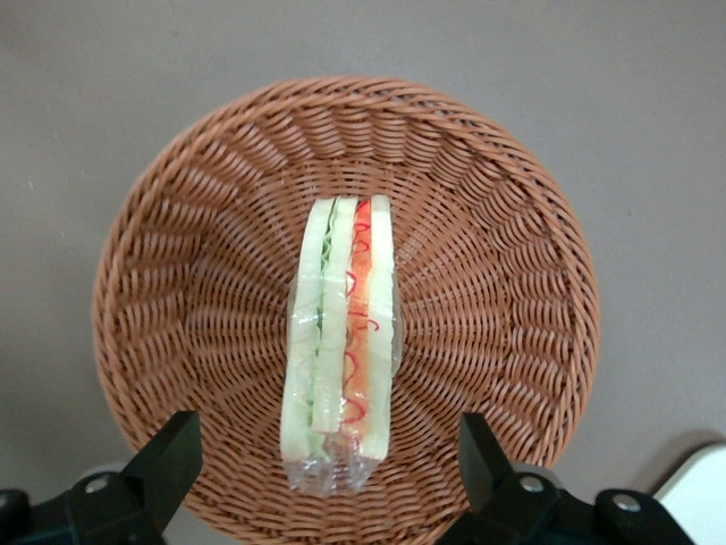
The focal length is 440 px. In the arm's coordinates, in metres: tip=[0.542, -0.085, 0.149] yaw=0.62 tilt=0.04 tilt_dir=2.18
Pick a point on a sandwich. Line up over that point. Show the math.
Sandwich: at (340, 341)
Going straight down, the gripper lands at: (338, 389)
Gap right in the picture: about 0.001 m
Gap up in the picture: about 0.018 m
Picture right, in the arm's axes = (cos(yaw), sin(yaw)) = (cos(0.62), sin(0.62)) = (0.814, 0.581)
Picture up, in the arm's axes = (-sin(yaw), cos(yaw)) = (-0.581, 0.814)
Move = gap right * picture right + gap up * picture up = 0.001 * (0.814, 0.581) + 0.018 * (-0.581, 0.814) = (-0.010, 0.015) m
Goal = tip + move = (0.542, -0.085) + (-0.010, 0.015) = (0.532, -0.070) m
Distance to move = sqrt((-0.010)^2 + 0.015^2) = 0.018 m
Lined up to begin with (within 0.02 m)? 0.018 < 0.02, so yes
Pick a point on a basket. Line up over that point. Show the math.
Basket: at (205, 283)
Going straight down, the gripper lands at: (338, 389)
Gap right in the picture: about -0.094 m
Gap up in the picture: about 0.034 m
Picture right, in the arm's axes = (cos(yaw), sin(yaw)) = (cos(0.62), sin(0.62)) = (0.814, 0.581)
Picture up, in the arm's axes = (-sin(yaw), cos(yaw)) = (-0.581, 0.814)
Move = gap right * picture right + gap up * picture up = -0.094 * (0.814, 0.581) + 0.034 * (-0.581, 0.814) = (-0.096, -0.027) m
Goal = tip + move = (0.542, -0.085) + (-0.096, -0.027) = (0.446, -0.112) m
Distance to move = sqrt((-0.096)^2 + (-0.027)^2) = 0.100 m
Lined up to begin with (within 0.02 m)? 0.100 >= 0.02, so no
